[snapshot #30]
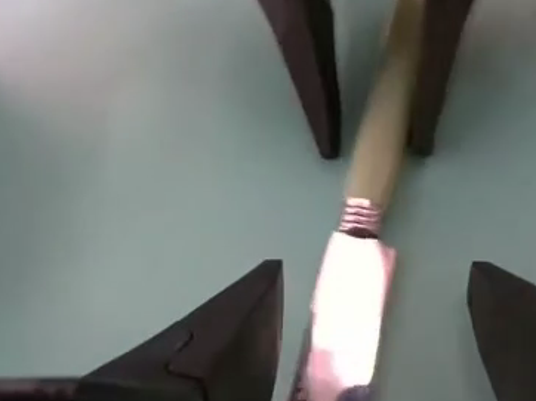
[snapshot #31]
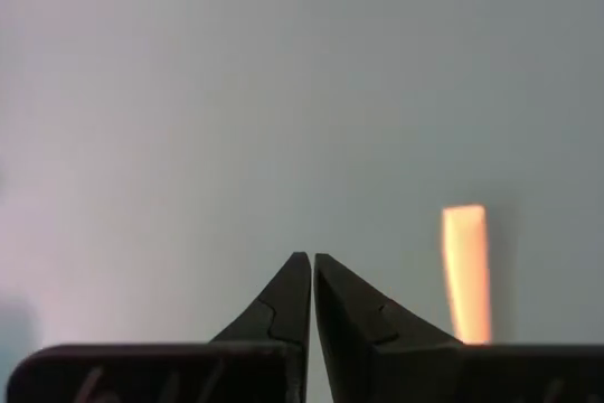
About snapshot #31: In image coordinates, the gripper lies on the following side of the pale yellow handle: left.
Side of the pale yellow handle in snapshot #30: right.
